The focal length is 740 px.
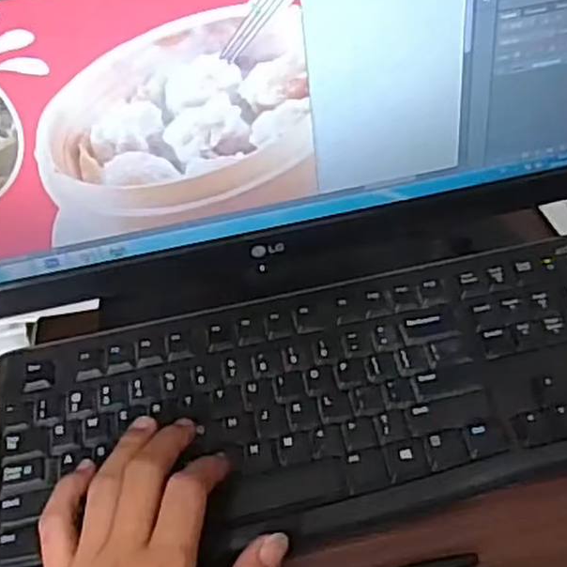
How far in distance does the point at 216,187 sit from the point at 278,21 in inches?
3.97

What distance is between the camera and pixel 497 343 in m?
0.459

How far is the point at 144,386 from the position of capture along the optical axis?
460 mm

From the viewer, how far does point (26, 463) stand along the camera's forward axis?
1.435ft

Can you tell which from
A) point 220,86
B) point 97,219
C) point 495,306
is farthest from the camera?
point 495,306

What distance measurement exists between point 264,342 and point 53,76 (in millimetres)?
205

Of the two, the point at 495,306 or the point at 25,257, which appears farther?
the point at 495,306

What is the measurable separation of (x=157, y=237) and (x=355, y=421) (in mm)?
157

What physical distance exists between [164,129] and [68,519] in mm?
202

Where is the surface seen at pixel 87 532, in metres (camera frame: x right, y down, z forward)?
(-0.095, 0.120, 0.372)

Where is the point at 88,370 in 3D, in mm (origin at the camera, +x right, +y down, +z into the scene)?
(-121, 53, 469)

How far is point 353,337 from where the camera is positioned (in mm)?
467

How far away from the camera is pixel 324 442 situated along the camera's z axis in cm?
43.1

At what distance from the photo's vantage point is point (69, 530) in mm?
378

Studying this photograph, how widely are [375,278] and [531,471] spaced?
15.2 centimetres

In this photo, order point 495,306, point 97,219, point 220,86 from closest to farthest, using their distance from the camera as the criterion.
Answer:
point 220,86 < point 97,219 < point 495,306

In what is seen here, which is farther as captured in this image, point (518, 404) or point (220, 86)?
point (518, 404)

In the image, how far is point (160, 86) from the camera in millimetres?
366

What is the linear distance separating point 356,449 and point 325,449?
18 mm

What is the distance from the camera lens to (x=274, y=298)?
1.622ft

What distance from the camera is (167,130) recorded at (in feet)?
1.259

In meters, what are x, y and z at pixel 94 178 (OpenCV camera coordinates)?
(-0.101, -0.056, 0.396)
